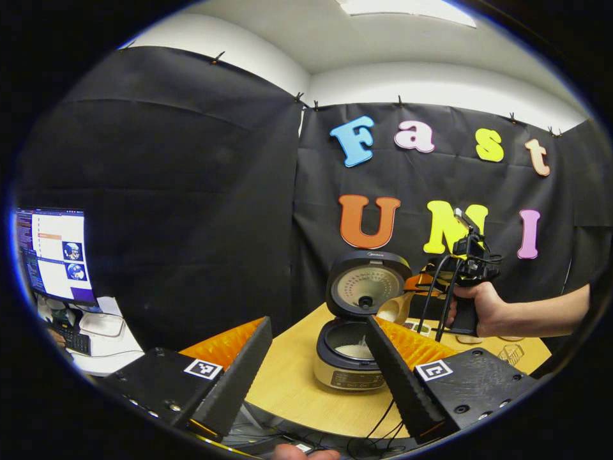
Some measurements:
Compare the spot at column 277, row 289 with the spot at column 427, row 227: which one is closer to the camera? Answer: Between the spot at column 277, row 289 and the spot at column 427, row 227, the one that comes first in depth is the spot at column 427, row 227.
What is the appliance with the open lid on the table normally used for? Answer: It is normally used for cooking rice.
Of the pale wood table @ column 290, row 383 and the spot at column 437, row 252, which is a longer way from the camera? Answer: Of the pale wood table @ column 290, row 383 and the spot at column 437, row 252, the more distant from the viewpoint is the spot at column 437, row 252.
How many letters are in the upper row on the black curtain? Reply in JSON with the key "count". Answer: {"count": 4}
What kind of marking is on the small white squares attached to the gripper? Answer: They have a black and white geometric tag pattern printed on them.
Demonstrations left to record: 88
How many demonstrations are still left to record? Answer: 88 demonstrations
